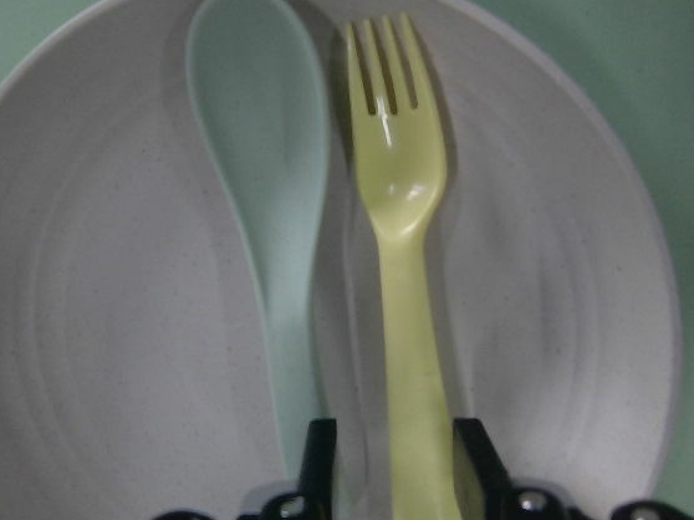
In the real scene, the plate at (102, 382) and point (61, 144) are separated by 73 mm, point to point.
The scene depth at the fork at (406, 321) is 158 mm.
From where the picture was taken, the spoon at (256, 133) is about 159 mm away.
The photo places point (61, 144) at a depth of 161 mm.
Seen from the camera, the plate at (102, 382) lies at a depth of 181 mm.
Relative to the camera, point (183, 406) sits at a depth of 181 mm.
